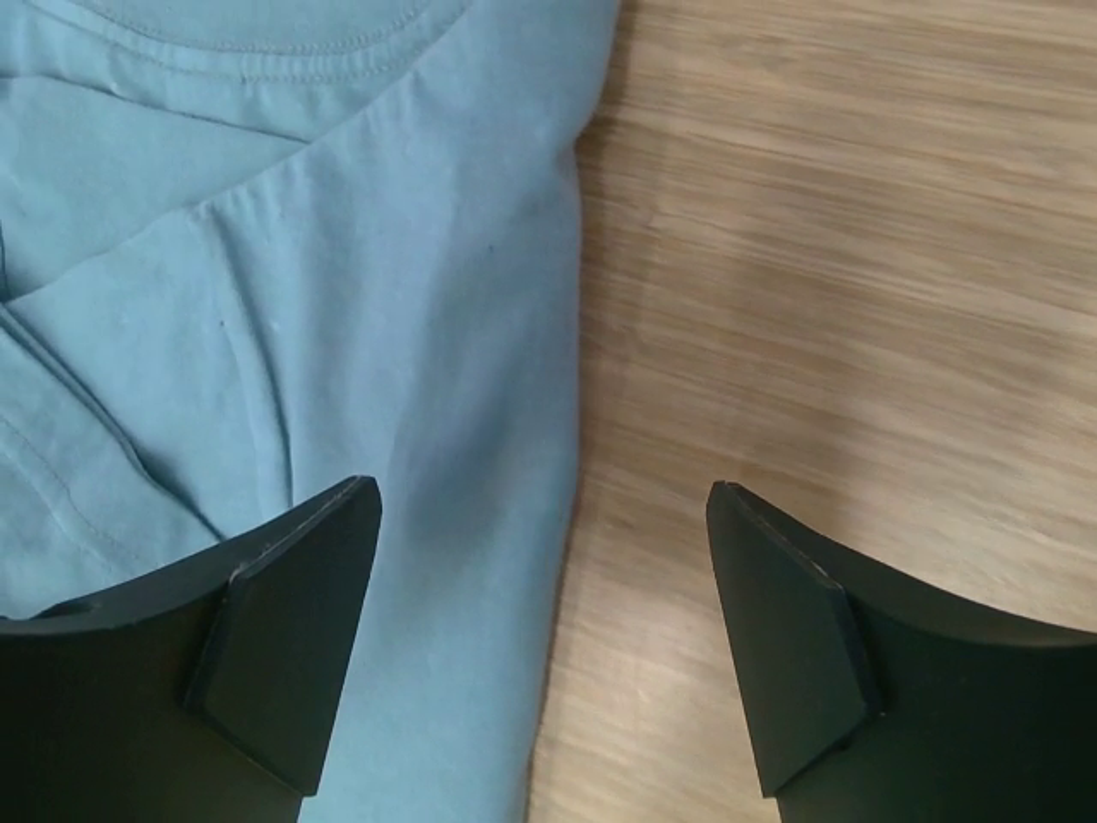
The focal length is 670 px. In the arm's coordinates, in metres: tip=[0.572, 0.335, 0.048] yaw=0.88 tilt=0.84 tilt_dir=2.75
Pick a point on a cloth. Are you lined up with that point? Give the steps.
Cloth: at (292, 215)
Going straight down, the gripper lands at: (558, 480)
Gap right in the picture ~ -0.075 m
Gap up in the picture ~ 0.067 m
Picture right, in the arm's axes = (cos(yaw), sin(yaw)) = (cos(0.88), sin(0.88)) = (0.637, 0.771)
Picture up, in the arm's axes = (-sin(yaw), cos(yaw)) = (-0.771, 0.637)
Move = gap right * picture right + gap up * picture up = -0.075 * (0.637, 0.771) + 0.067 * (-0.771, 0.637) = (-0.099, -0.015) m
New position = tip + move = (0.572, 0.335) + (-0.099, -0.015) = (0.473, 0.320) m
Distance to move = sqrt((-0.099)**2 + (-0.015)**2) = 0.100 m
Lined up (within 0.02 m)? 0.100 >= 0.02, so no
